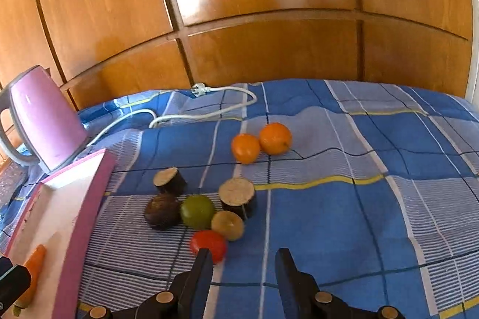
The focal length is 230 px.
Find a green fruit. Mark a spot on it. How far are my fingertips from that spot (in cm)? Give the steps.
Where the fingertips would meet: at (245, 255), depth ≈ 12.9 cm
Green fruit: at (197, 211), depth ≈ 19.7 cm
Forward = object depth - fingertip depth = 19.7 - 12.9 = 6.8 cm
Right of the fingertips ≈ -4.2 cm
Down from the fingertips ≈ -2.0 cm
Distance = √(forward² + right² + down²) = √(6.8² + (-4.2)² + (-2.0)²) = 8.2 cm
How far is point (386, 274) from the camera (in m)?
0.14
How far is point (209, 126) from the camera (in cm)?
33.9
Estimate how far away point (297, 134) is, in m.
0.29
